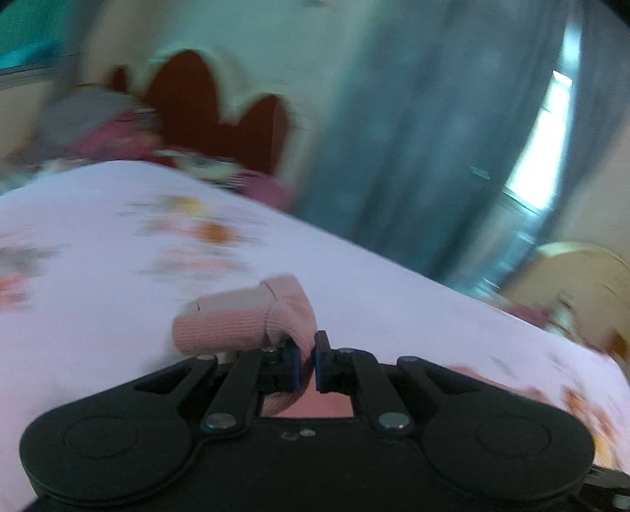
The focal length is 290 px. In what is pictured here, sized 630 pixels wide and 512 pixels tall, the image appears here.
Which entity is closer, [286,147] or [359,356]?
[359,356]

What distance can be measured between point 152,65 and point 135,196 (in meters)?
1.377

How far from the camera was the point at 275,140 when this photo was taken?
50.26 inches

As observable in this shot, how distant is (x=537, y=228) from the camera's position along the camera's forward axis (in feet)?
3.590

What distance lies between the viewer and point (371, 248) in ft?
4.535

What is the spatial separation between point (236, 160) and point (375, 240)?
781 millimetres

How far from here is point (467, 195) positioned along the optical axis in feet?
3.752

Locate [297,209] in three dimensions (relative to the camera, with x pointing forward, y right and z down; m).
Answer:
(1.384, -0.046, -0.273)

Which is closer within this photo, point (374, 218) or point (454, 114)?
point (454, 114)

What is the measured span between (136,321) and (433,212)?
1.266 m

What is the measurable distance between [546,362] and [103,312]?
74.6 centimetres

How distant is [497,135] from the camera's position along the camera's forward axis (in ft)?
3.222

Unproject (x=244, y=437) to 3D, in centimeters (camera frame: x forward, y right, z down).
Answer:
(5.5, -1.4, 3.7)

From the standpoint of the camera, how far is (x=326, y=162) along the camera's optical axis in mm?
1240

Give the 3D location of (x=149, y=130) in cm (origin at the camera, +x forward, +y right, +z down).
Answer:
(121.7, -79.9, -69.2)

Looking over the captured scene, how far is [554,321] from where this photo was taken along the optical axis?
46.56 inches

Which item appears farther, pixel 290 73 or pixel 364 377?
pixel 290 73

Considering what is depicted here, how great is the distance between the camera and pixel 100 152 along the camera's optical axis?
3.200ft

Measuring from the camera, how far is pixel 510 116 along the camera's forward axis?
923 millimetres

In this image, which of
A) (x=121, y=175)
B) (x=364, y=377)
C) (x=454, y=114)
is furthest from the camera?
(x=454, y=114)

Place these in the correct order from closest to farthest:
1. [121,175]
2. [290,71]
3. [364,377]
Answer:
[364,377]
[121,175]
[290,71]

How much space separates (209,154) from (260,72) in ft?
1.577

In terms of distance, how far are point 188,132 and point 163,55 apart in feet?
1.690
